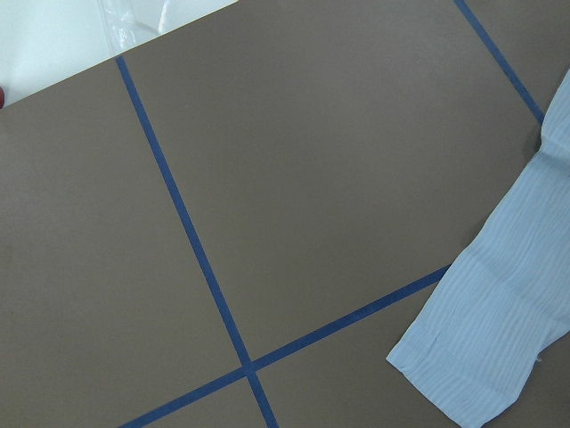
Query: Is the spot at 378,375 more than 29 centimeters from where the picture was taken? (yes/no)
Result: yes
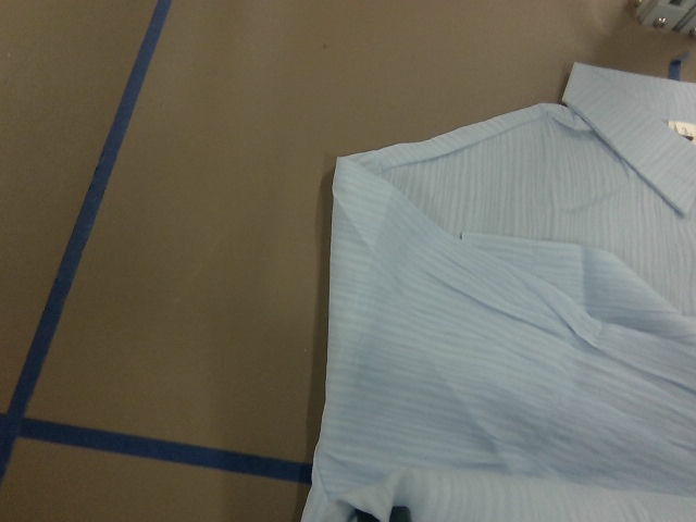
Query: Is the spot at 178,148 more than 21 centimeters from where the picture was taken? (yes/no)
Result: yes
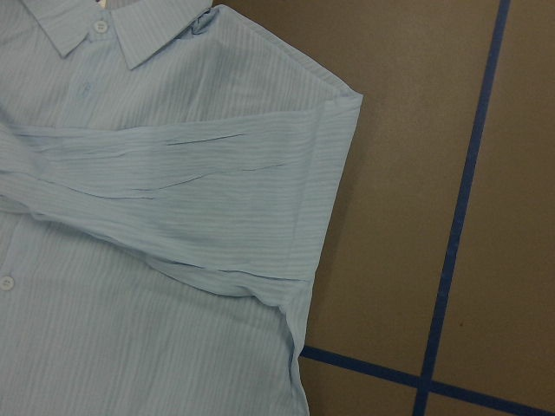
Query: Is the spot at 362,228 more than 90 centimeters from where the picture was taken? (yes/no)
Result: no
